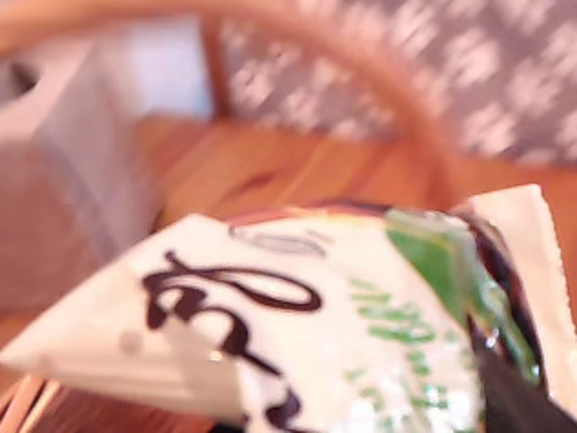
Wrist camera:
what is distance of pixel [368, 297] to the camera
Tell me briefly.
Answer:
Measured from the camera, pixel [368, 297] is 12.2 centimeters away.
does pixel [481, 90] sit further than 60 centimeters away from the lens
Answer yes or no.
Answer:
No
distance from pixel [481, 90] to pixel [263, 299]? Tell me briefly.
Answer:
distance from pixel [481, 90] to pixel [263, 299] is roughly 40.0 centimeters
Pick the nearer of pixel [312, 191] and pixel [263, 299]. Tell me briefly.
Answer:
In the depth comparison of pixel [312, 191] and pixel [263, 299], the closer one is pixel [263, 299].
